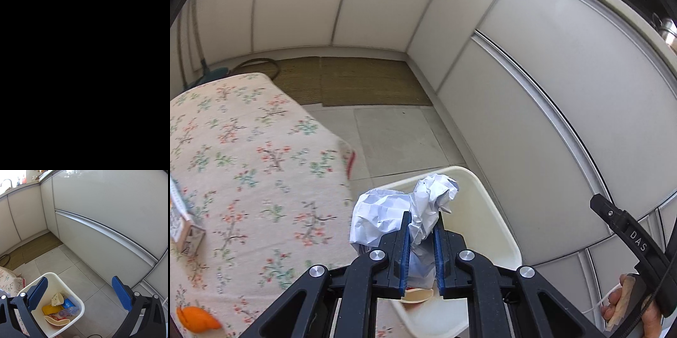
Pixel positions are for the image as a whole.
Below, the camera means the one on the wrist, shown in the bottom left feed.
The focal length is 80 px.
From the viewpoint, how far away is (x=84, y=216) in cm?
35.2

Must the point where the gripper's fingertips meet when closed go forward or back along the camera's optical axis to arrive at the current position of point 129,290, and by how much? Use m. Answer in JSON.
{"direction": "back", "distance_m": 0.056}

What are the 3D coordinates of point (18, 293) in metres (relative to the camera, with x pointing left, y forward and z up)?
(0.293, 0.231, -0.175)

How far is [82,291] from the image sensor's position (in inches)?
20.10

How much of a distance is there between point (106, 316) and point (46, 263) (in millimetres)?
652

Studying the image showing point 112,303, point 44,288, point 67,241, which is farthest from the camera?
point 67,241

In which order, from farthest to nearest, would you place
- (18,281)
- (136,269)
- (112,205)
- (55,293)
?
(55,293), (18,281), (136,269), (112,205)

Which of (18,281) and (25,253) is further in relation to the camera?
(25,253)

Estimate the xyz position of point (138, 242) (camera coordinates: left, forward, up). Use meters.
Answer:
(-0.178, 0.215, 0.040)

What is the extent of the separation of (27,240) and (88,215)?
93.3cm

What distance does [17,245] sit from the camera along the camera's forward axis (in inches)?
30.92

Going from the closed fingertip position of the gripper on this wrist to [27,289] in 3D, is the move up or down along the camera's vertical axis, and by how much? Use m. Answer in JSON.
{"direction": "down", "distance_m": 0.110}

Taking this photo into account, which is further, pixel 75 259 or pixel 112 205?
pixel 75 259

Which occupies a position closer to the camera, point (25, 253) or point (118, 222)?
point (118, 222)

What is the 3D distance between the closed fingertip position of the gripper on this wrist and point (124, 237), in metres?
0.211

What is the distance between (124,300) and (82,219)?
393 millimetres

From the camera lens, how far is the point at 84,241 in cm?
45.3

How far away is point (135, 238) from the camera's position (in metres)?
0.220

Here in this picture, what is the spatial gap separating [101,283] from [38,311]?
1.517 ft

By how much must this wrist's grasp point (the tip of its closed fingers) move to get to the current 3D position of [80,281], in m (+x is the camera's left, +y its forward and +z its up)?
(0.020, 0.433, -0.165)

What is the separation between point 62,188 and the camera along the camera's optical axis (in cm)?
34.8

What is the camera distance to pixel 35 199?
0.633m

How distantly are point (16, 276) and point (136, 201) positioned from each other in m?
0.821

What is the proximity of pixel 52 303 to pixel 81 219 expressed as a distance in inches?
19.79

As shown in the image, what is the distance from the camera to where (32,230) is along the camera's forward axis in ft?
2.752

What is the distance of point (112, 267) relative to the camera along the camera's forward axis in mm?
372

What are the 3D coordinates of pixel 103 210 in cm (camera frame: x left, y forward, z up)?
(-7.5, 26.2, 16.3)
